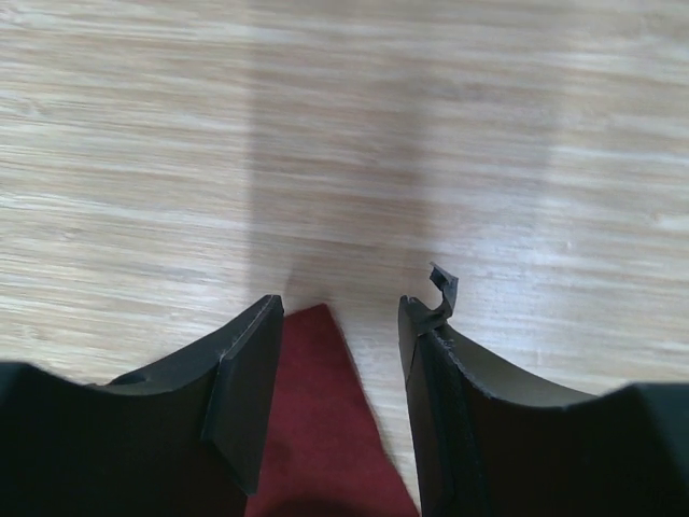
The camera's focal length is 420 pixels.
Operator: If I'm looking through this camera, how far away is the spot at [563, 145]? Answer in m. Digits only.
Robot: 0.133
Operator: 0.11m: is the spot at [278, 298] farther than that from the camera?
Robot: yes
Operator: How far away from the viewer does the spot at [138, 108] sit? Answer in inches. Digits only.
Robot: 5.6
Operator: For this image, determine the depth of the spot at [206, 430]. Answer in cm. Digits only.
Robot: 7.2
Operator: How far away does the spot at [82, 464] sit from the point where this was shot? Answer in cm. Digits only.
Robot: 4.4
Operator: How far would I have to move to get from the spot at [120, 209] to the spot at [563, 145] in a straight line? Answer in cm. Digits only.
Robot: 15.4
